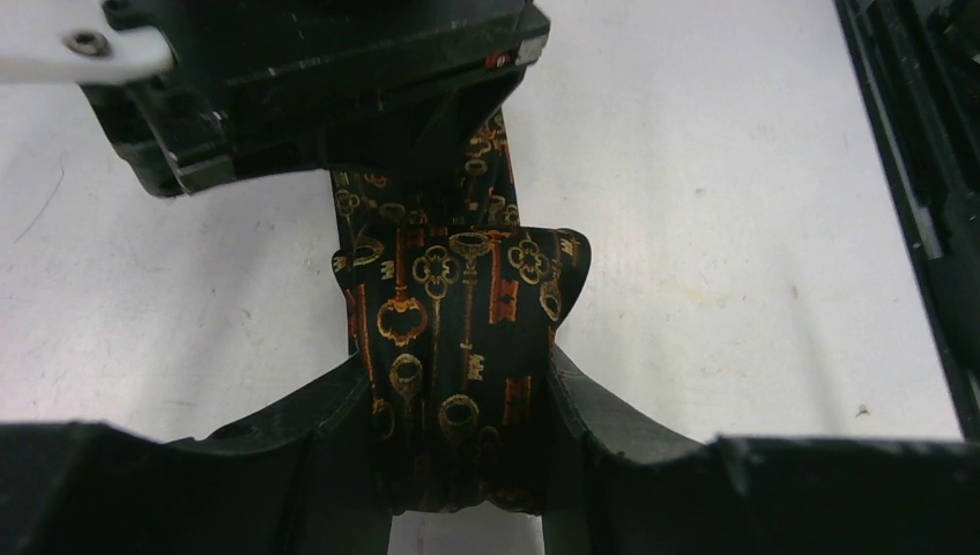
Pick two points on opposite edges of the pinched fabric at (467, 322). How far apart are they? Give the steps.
Actual size ≈ 5.1 cm
Edges: (351, 346), (573, 302)
Size in pixels = √((573 − 351)² + (346 − 302)²) = 226 px
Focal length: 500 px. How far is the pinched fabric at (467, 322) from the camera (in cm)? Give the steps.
Distance = focal length × actual size / size in pixels = 500 × 5.1 / 226 = 11.3 cm
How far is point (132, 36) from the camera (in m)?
0.083
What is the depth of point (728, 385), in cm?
18.4
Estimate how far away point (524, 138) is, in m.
0.226
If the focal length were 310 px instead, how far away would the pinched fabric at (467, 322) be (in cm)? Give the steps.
Distance = focal length × actual size / size in pixels = 310 × 5.1 / 226 = 7.0 cm
